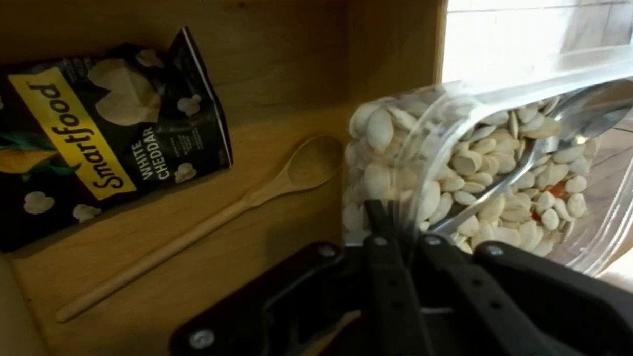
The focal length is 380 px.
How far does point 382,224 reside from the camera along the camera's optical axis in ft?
0.472

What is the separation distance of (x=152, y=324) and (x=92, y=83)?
0.229 m

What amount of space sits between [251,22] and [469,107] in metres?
0.232

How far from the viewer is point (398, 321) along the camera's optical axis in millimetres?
82

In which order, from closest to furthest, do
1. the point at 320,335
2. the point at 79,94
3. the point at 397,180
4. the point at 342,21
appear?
the point at 320,335
the point at 397,180
the point at 79,94
the point at 342,21

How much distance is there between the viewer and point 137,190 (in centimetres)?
28.3

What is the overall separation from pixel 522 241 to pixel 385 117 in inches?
4.86

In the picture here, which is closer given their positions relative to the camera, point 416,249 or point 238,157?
point 416,249

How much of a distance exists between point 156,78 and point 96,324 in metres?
0.217

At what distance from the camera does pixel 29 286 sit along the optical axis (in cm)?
28.2

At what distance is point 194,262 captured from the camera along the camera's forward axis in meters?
0.362

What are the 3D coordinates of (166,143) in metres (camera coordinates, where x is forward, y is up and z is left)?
(0.287, 0.026, 0.114)

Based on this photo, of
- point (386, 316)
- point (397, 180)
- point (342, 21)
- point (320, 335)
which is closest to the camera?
point (386, 316)

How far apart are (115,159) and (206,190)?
9.2cm

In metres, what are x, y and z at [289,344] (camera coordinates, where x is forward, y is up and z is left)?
(0.107, -0.047, 0.008)

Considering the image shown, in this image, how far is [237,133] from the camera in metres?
0.341

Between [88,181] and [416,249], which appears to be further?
[88,181]

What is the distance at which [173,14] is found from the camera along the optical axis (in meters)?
0.278

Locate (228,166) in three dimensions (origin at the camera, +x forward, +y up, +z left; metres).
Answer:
(0.341, 0.010, 0.079)

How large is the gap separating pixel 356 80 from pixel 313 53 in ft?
0.174

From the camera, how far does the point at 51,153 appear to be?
23.9 centimetres

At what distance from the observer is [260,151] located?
36.1 centimetres

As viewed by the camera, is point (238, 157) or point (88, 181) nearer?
point (88, 181)
